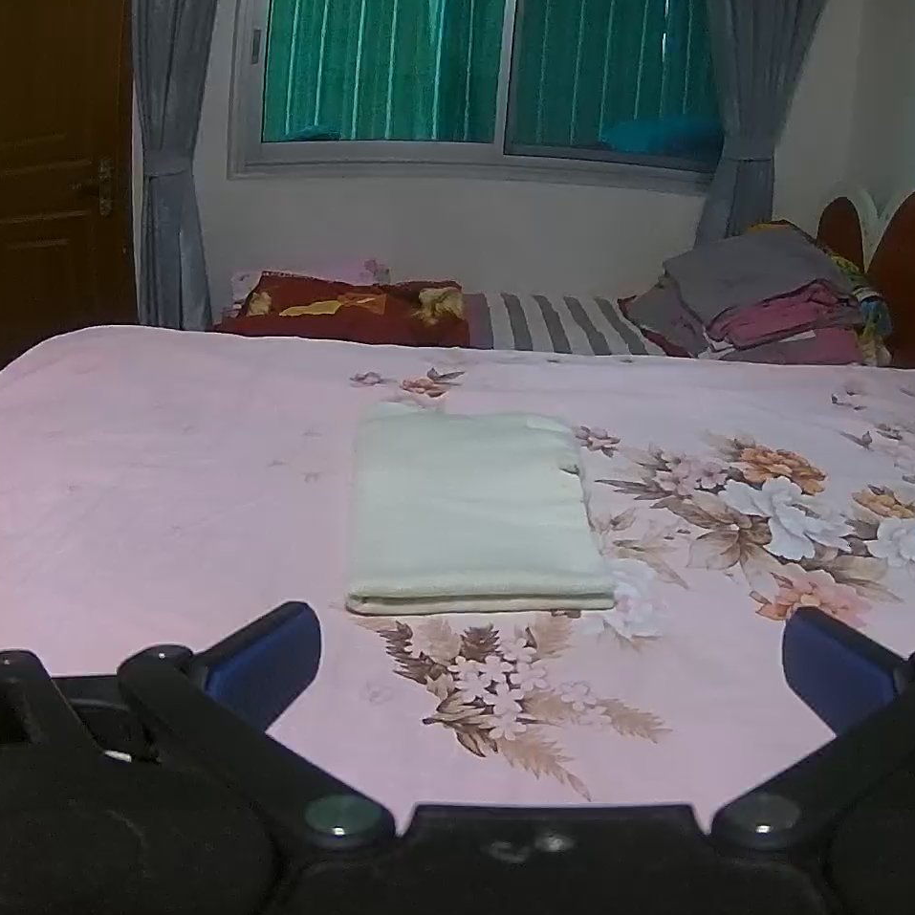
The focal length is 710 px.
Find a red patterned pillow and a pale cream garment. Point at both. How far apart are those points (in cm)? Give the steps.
Red patterned pillow: at (353, 300), depth ≈ 169.0 cm
Pale cream garment: at (472, 511), depth ≈ 55.5 cm
Difference across the image ≈ 59.8 cm
Depth difference = 169.0 − 55.5 = 113.5 cm
Total distance = √(difference across the image² + depth difference²) = √(59.8² + 113.5²) = 128.3 cm
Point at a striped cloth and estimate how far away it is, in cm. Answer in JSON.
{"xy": [563, 324], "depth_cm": 198.3}
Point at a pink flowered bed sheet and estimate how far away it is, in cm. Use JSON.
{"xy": [95, 482], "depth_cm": 51.5}
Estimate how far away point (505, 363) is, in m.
0.88
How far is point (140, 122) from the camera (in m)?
1.77
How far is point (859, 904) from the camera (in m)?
0.04
